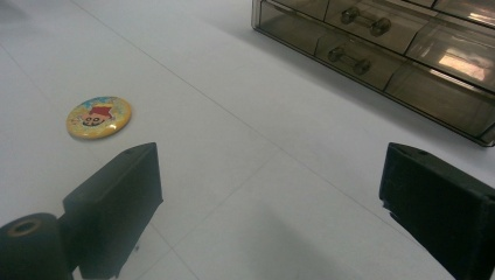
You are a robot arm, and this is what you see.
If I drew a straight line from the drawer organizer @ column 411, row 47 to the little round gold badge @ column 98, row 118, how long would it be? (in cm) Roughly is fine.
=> approximately 23 cm
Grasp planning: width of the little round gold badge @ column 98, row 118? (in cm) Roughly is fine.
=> approximately 4 cm
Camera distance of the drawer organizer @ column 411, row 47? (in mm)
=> approximately 181 mm
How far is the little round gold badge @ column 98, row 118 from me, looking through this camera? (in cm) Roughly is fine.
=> approximately 18 cm
